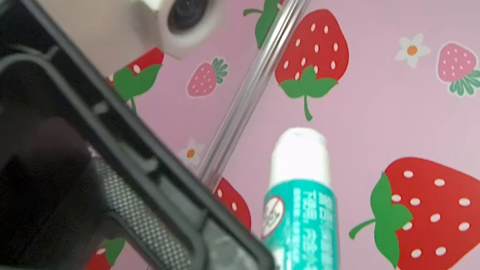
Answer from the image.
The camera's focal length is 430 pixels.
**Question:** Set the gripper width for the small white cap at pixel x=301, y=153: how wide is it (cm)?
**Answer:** Around 1.6 cm, I'd say.

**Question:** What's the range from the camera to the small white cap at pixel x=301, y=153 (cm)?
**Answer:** It's roughly 11.7 cm from the lens.

